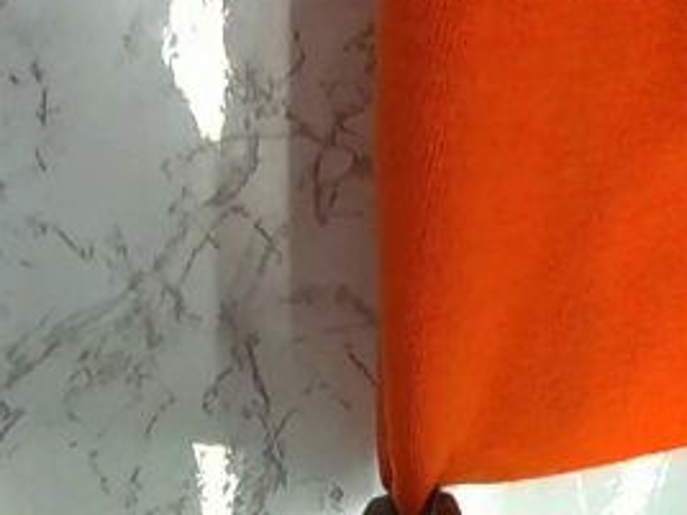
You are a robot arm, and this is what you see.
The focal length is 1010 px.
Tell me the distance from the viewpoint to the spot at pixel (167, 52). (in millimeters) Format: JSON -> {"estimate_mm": 109}
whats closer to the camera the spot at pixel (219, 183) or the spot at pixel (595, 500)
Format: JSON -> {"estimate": "spot at pixel (219, 183)"}
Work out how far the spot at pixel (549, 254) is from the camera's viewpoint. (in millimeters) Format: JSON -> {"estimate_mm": 132}
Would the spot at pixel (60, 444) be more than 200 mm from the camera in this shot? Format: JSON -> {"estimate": false}
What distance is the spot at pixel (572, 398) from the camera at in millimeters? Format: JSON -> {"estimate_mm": 146}
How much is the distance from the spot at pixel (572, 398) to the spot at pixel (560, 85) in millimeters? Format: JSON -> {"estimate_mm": 49}
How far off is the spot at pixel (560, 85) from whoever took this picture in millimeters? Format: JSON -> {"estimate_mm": 120}
